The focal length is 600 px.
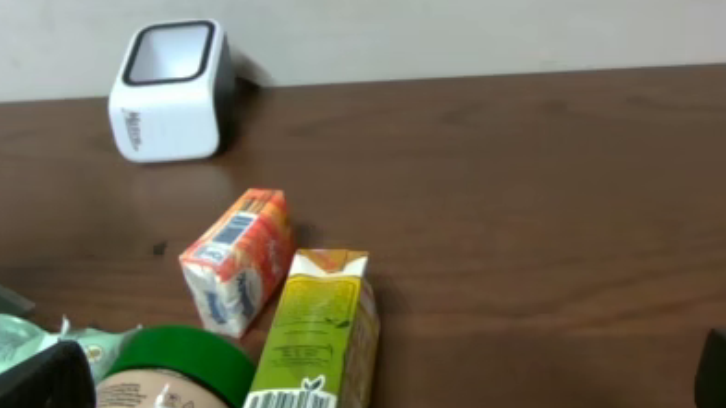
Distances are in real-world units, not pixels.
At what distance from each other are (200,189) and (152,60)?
13.4 cm

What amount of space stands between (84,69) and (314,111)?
0.881 ft

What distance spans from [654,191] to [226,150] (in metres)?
0.34

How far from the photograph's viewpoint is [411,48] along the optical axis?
1.940 ft

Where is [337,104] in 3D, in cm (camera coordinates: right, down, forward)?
(-2.5, -9.7, 57.9)

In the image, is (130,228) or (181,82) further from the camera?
(181,82)

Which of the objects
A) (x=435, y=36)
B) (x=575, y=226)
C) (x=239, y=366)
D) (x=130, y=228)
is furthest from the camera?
(x=435, y=36)

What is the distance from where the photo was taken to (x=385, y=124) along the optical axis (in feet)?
1.74

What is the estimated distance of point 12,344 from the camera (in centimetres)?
31.4

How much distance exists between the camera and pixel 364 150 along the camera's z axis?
496mm

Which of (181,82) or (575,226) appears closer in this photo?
(575,226)

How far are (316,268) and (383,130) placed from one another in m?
0.25

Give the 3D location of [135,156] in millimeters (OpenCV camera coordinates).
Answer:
(-190, -41, 506)

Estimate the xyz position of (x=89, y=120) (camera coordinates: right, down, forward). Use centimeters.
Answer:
(-27.3, -8.4, 60.3)

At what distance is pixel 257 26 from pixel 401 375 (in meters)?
0.41

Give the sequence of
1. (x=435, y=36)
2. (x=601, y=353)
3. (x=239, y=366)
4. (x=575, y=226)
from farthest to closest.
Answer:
(x=435, y=36) > (x=575, y=226) > (x=601, y=353) > (x=239, y=366)

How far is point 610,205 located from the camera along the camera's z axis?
1.305 feet

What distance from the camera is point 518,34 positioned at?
1.875 ft

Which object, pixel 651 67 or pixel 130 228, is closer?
pixel 130 228

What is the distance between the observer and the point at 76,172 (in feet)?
1.69

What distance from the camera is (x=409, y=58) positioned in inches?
23.49

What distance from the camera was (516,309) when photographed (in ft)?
1.08

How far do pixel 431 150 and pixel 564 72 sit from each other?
196mm
